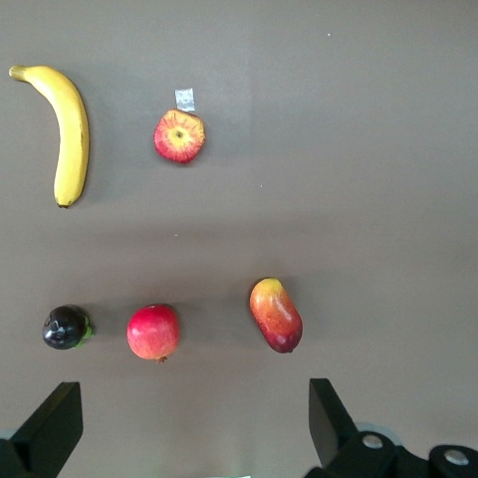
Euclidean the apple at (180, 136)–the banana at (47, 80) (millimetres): 184
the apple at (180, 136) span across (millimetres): 62
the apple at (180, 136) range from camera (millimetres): 506
